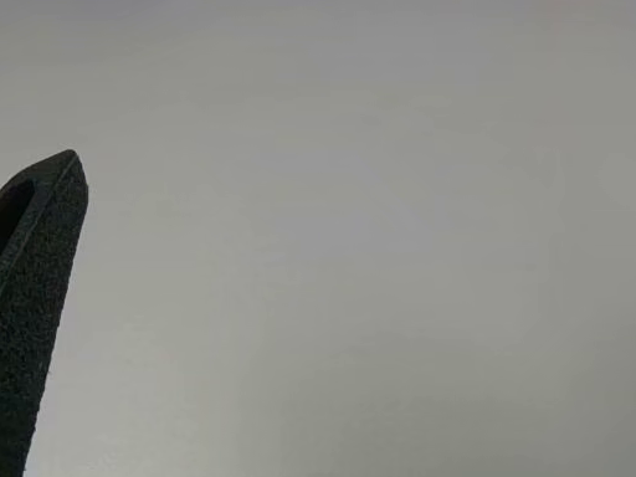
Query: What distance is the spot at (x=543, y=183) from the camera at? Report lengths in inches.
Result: roughly 12.4 inches
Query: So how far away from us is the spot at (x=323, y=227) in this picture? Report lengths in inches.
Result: roughly 12.0 inches
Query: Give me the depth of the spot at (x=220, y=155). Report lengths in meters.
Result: roughly 0.339 meters
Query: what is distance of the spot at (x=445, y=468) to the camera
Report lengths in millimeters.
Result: roughly 231 millimeters
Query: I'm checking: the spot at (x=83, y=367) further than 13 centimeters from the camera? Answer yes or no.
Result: yes
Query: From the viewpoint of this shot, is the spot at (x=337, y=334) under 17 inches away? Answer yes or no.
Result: yes
